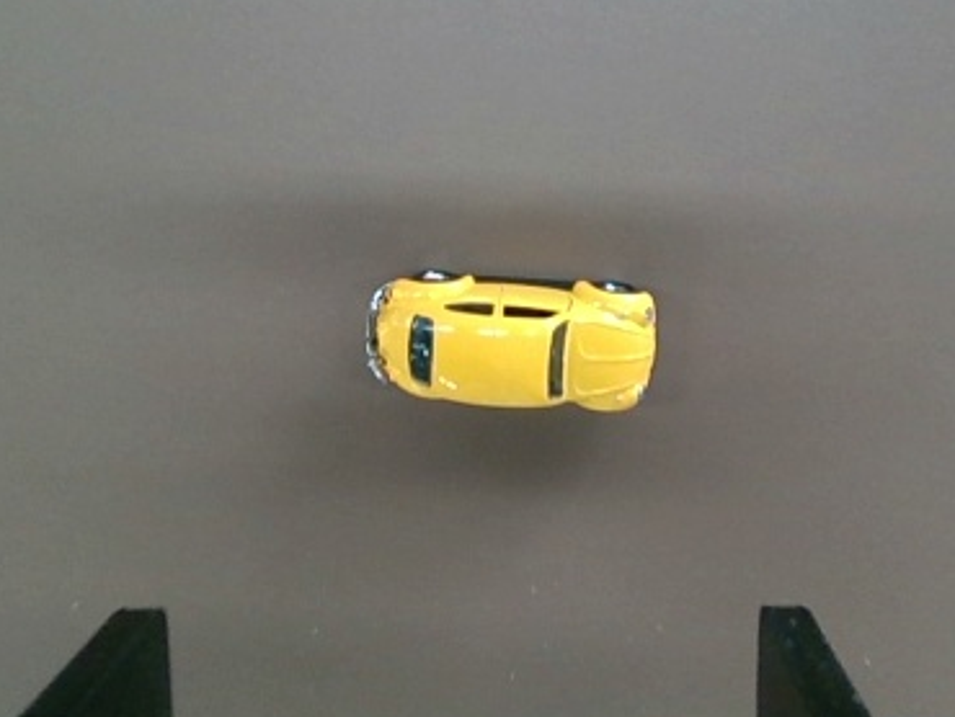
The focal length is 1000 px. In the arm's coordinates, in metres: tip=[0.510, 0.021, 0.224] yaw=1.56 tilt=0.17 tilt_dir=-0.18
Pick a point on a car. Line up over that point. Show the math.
Car: at (514, 344)
Where the gripper would land: (519, 254)
Error right in the image ≈ -0.001 m
Error up in the image ≈ -0.024 m
Image right, in the arm's axes = (cos(yaw), sin(yaw)) = (cos(1.56), sin(1.56)) = (0.011, 1.000)
Image up, in the arm's axes = (-sin(yaw), cos(yaw)) = (-1.000, 0.011)
Move = error right × image right + error up × image up = -0.001 × (0.011, 1.000) + (-0.024) × (-1.000, 0.011) = (0.024, -0.001) m
Goal = tip + move = (0.510, 0.021) + (0.024, -0.001) = (0.534, 0.020) m
Length of the move = √(0.024² + (-0.001)²) = 0.024 m
Already lined up (within 0.02 m)? 0.024 ≥ 0.02, so no
